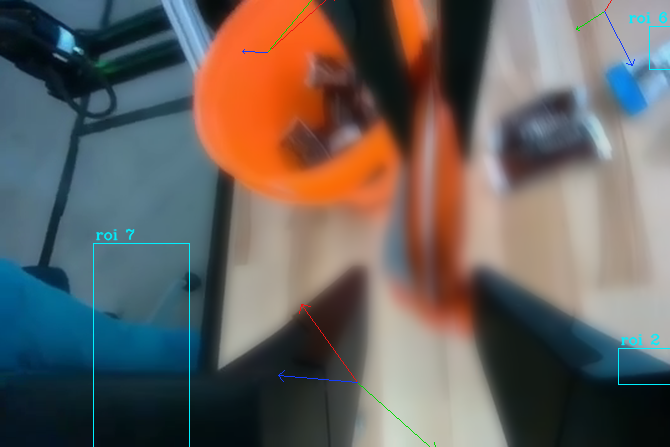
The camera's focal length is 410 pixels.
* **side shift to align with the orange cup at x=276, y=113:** left 96 mm
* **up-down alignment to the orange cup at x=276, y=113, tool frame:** up 25 mm
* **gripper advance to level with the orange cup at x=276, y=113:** 212 mm
